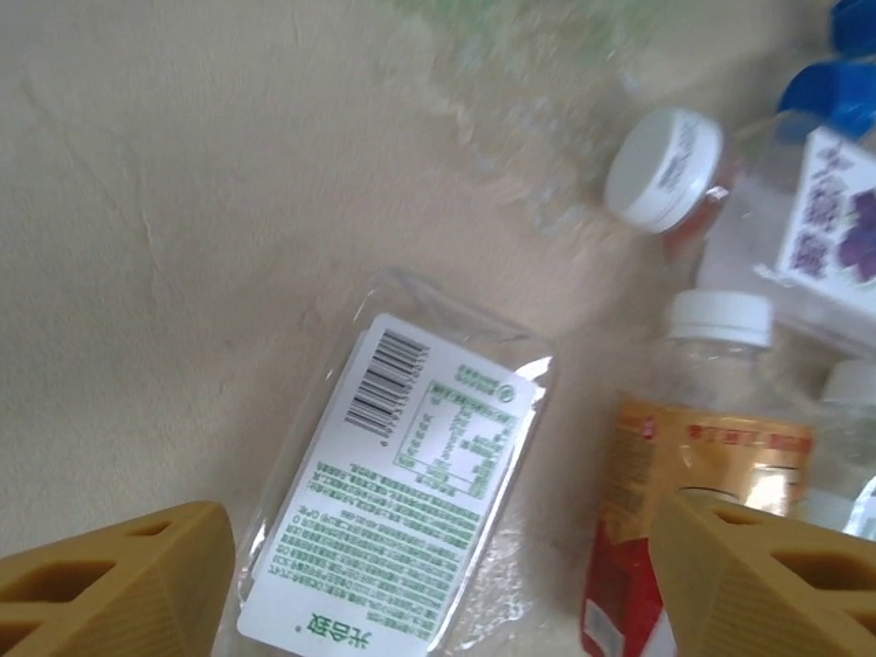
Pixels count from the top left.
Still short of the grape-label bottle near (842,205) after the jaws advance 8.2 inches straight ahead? No.
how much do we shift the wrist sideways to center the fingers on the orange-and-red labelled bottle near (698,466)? Right: 3.0 inches.
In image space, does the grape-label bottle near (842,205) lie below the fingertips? No.
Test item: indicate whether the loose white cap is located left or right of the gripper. Right.
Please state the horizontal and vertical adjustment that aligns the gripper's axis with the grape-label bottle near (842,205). Right: 5.4 inches; up: 1.2 inches.
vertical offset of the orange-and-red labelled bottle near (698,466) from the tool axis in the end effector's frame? Down: 1.3 inches.
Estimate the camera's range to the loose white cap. About 6.6 inches.
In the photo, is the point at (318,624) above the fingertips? No.
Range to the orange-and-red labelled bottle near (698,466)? About 6.1 inches.
